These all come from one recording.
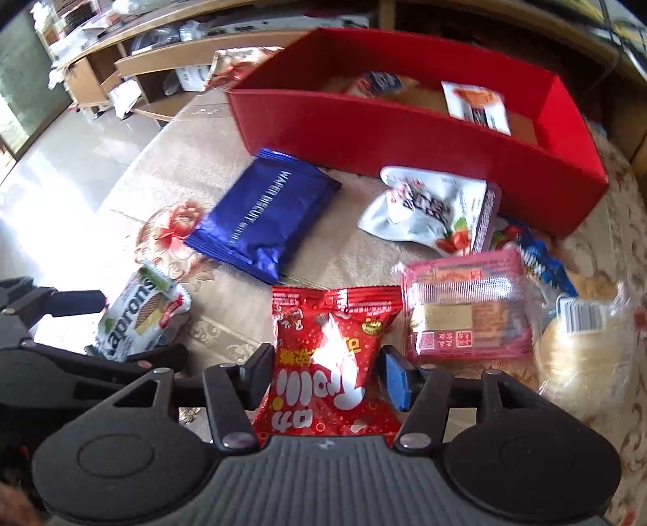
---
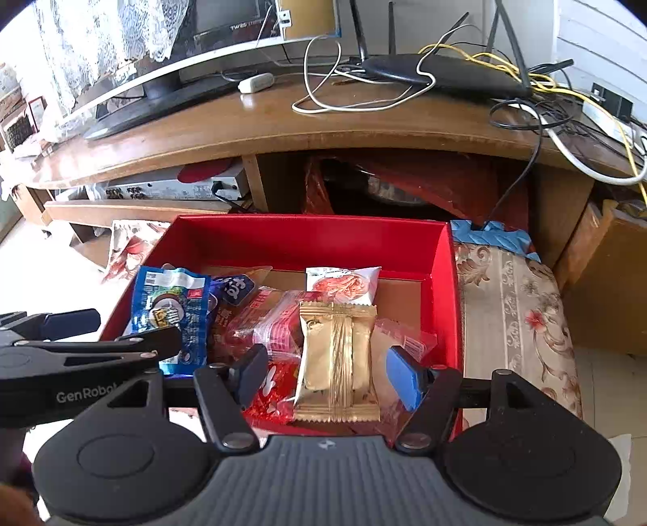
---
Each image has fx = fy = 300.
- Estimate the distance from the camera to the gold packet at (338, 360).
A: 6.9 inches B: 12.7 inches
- A: 6.9 inches
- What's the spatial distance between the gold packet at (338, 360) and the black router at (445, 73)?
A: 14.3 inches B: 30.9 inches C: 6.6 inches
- A: 14.3 inches
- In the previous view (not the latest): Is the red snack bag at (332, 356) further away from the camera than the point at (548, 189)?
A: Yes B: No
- B: No
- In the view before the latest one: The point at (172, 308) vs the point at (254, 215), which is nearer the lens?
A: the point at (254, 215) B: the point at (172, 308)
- B: the point at (172, 308)
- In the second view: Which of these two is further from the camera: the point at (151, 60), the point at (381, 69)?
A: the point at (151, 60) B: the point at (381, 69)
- A: the point at (151, 60)
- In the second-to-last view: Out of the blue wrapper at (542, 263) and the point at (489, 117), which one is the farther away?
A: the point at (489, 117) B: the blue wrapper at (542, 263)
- A: the point at (489, 117)
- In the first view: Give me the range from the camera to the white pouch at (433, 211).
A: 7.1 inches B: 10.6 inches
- A: 7.1 inches
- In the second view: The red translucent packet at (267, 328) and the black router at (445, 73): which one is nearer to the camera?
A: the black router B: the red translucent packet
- B: the red translucent packet
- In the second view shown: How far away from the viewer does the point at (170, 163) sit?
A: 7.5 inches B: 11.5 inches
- B: 11.5 inches
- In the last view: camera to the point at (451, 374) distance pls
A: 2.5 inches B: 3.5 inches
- B: 3.5 inches
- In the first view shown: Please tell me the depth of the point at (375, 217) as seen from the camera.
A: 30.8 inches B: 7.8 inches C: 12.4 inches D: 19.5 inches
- B: 7.8 inches
